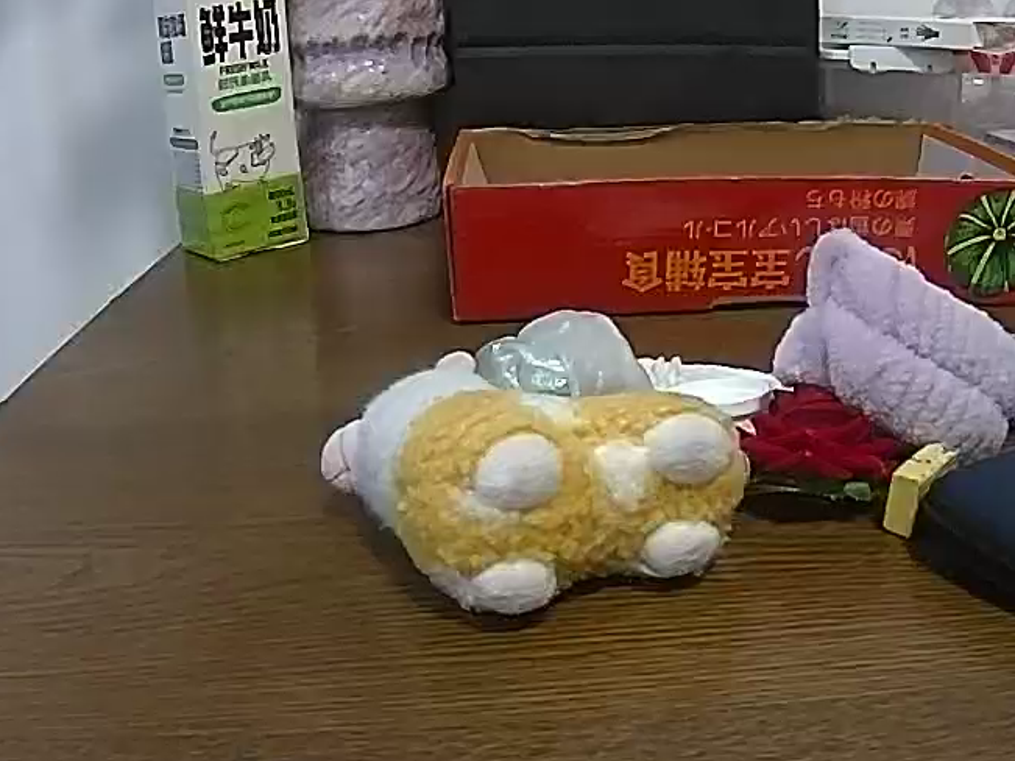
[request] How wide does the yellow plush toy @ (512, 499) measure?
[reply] 6.2 cm.
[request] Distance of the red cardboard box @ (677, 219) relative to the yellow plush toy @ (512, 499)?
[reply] 30.3 cm.
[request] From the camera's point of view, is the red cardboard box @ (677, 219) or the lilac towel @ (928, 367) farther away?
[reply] The red cardboard box.
